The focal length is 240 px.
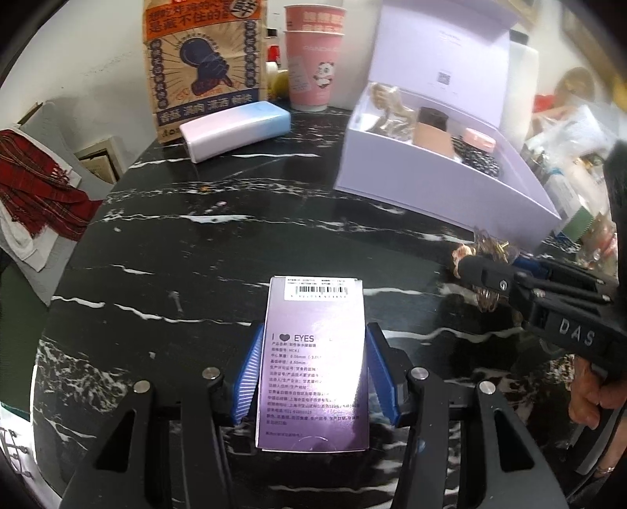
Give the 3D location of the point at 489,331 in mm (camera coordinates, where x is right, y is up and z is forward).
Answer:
(126, -47, 133)

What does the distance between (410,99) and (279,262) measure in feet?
1.06

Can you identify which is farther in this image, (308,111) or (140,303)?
(308,111)

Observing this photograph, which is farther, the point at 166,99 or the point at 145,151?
the point at 145,151

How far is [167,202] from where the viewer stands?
0.18 meters

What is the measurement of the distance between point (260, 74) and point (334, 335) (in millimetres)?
312

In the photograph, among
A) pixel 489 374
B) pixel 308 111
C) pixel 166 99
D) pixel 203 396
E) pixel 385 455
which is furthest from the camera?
pixel 308 111

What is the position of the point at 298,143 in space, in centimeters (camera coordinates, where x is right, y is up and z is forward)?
(-1.6, 13.8, 24.8)

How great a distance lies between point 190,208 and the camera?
0.593 ft

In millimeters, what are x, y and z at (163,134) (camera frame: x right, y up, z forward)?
(-192, 168, 233)

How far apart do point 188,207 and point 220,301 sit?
0.10 m

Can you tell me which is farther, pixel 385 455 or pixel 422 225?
pixel 422 225

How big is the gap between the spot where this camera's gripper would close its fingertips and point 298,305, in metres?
0.02

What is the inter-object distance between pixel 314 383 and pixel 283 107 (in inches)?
14.83

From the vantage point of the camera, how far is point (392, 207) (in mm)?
194

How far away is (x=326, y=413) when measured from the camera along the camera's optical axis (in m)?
0.09

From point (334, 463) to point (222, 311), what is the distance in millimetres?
106

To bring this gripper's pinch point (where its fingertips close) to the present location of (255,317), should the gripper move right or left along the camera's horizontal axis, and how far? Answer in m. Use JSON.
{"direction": "left", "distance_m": 0.032}

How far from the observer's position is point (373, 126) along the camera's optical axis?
230mm

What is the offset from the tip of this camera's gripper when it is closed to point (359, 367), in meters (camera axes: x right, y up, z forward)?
(0.022, -0.013, -0.026)

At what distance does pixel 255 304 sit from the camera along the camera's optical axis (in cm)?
13.7

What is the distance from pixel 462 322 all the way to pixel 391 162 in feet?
0.42

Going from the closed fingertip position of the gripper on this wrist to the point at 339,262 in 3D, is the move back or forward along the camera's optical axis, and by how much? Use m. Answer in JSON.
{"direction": "forward", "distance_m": 0.028}

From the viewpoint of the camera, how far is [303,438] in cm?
8.3

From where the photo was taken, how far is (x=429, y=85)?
25.2 cm

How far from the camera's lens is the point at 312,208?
186 mm

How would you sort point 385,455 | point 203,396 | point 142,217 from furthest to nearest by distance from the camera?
1. point 142,217
2. point 385,455
3. point 203,396
